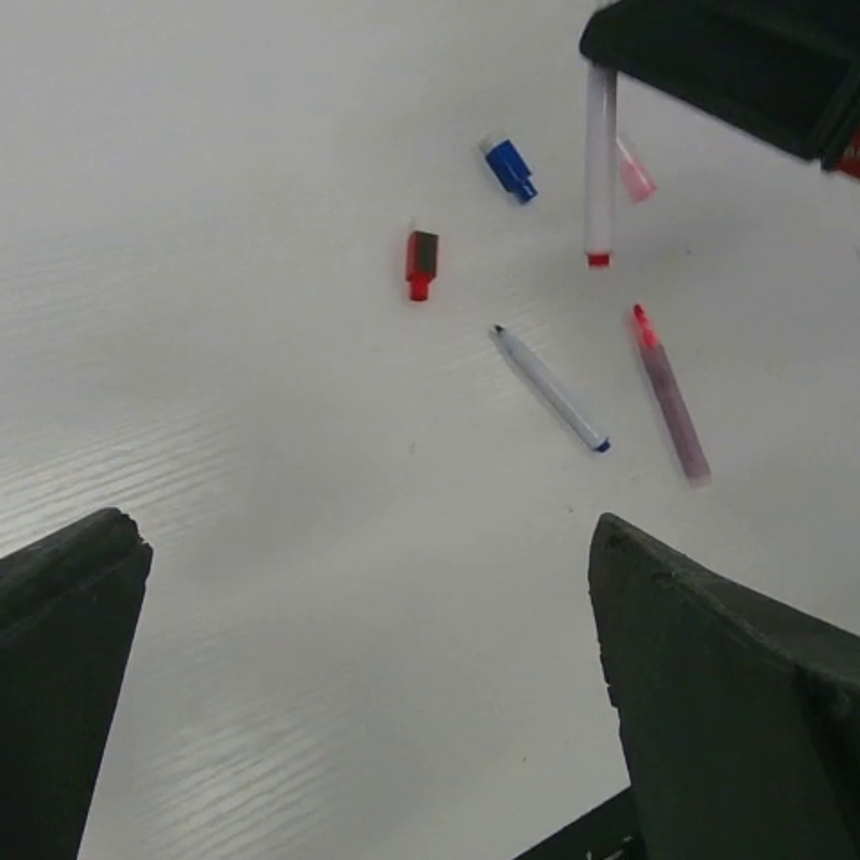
the blue cap L/R of the jaws ... Right.
gripper lateral delta to the pinkish-red pen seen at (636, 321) ... 14.1 centimetres to the right.
jaw tips to the blue cap forward along the tool axis ... 29.3 centimetres.
TCP to the pinkish-red pen along tool axis ... 24.2 centimetres.
